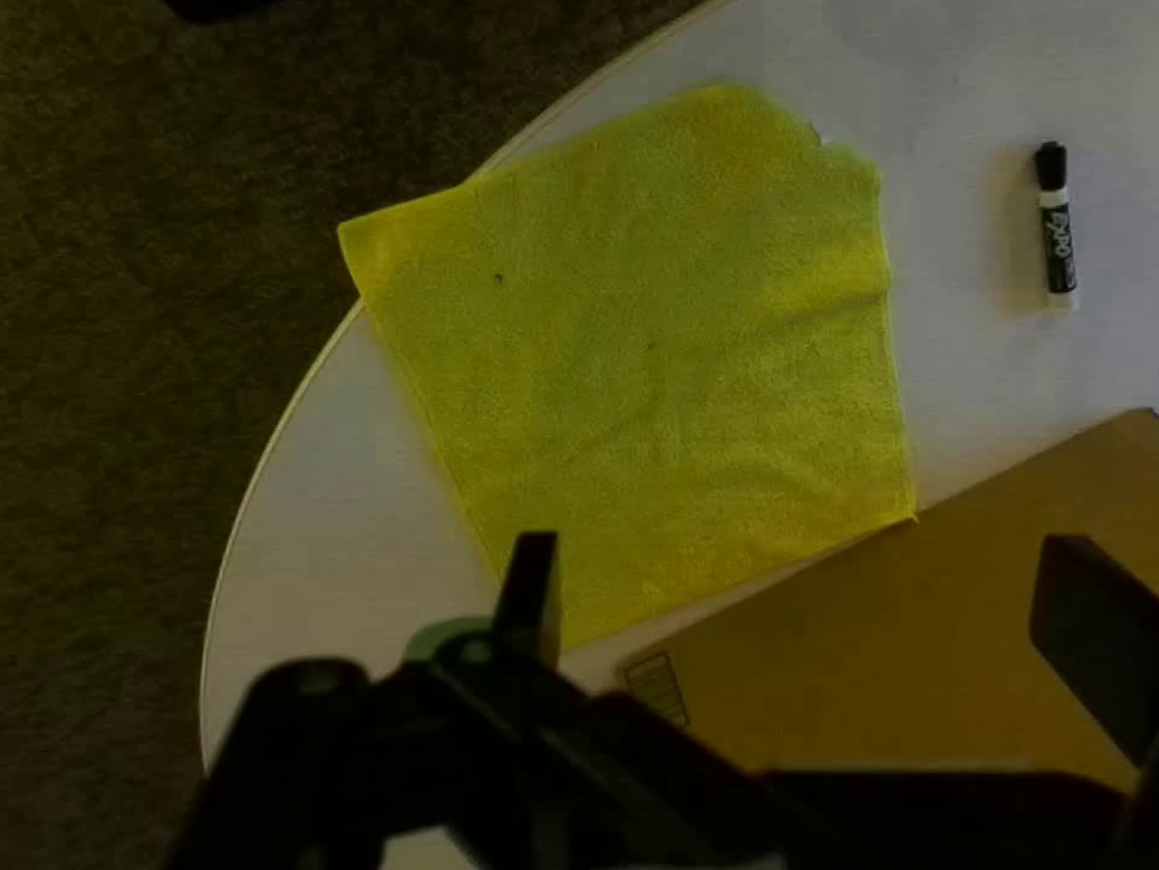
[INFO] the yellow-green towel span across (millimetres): 325
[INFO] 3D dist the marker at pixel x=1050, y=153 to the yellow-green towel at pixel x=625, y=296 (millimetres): 288
